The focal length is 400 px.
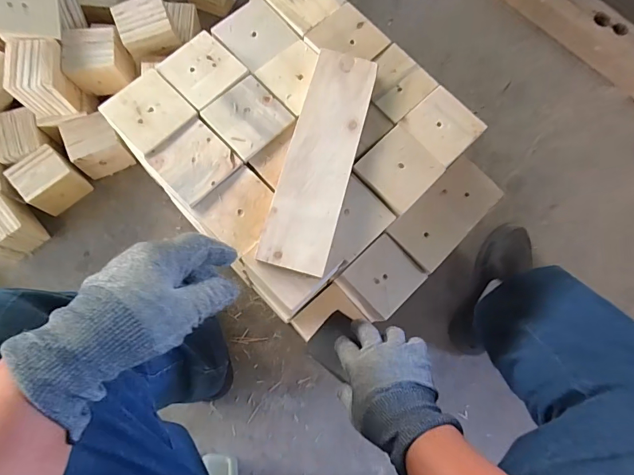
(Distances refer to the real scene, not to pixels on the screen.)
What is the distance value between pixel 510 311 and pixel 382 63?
0.428 m

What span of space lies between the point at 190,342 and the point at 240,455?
287mm

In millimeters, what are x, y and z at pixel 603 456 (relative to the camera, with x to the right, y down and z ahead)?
(250, 191, 353)

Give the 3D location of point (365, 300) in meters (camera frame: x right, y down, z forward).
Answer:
(0.068, 0.090, 0.571)

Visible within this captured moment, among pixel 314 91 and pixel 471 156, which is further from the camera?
pixel 471 156

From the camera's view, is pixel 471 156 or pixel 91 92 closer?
pixel 91 92

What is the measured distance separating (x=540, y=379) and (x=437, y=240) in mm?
218

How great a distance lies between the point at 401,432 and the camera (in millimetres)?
385

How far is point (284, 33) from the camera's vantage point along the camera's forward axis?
1.878ft

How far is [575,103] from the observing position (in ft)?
3.056

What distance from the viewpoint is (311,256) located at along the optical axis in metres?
0.480

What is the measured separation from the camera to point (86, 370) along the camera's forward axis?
0.247m

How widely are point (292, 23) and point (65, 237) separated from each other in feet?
1.908

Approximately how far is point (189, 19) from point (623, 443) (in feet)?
3.087

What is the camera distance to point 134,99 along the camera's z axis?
52.5 cm

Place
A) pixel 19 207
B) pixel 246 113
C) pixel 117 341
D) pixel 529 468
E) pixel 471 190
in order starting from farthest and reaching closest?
1. pixel 19 207
2. pixel 471 190
3. pixel 246 113
4. pixel 529 468
5. pixel 117 341

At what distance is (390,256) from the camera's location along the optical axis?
58.4 cm

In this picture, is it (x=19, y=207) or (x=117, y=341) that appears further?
(x=19, y=207)

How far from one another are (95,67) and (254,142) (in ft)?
1.282

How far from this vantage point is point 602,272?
81.1 cm

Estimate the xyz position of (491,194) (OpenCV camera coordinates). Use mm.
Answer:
(266, -66, 617)

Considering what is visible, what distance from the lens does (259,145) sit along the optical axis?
526 millimetres

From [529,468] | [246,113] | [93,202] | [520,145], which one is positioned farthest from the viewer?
[520,145]
